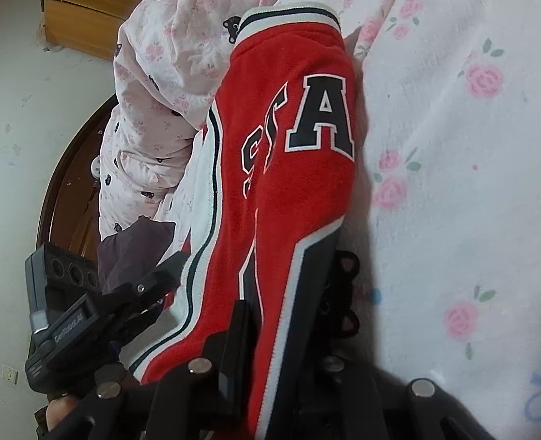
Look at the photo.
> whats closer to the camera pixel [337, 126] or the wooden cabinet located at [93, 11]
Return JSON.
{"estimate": "pixel [337, 126]"}
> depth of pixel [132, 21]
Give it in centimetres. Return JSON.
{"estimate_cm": 34.3}
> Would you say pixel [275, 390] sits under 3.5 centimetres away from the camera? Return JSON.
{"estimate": false}
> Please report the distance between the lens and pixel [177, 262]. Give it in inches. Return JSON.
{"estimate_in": 7.1}
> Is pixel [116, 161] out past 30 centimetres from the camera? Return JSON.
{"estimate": true}
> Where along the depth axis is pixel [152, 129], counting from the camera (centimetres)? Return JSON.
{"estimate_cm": 45.1}
